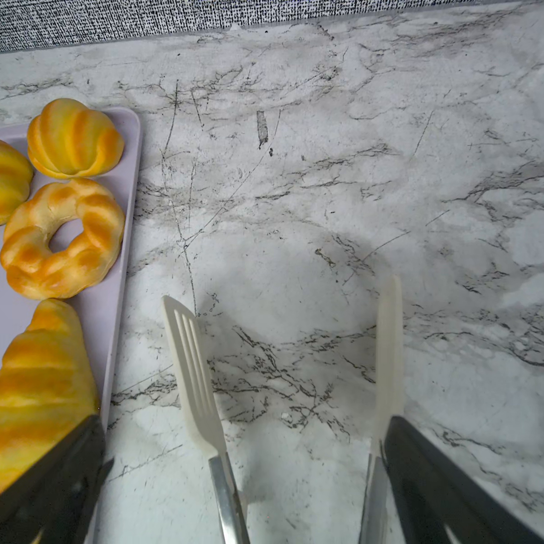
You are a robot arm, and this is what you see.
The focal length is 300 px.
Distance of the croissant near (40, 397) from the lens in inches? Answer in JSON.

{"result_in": 7.2}

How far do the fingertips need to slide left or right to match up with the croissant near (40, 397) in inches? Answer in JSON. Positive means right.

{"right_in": -5.0}

